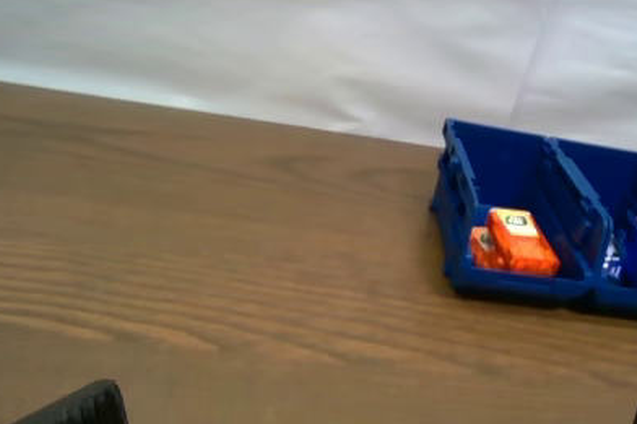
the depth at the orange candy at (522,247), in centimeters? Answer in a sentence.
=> The orange candy at (522,247) lies at roughly 38.2 centimeters from the camera.
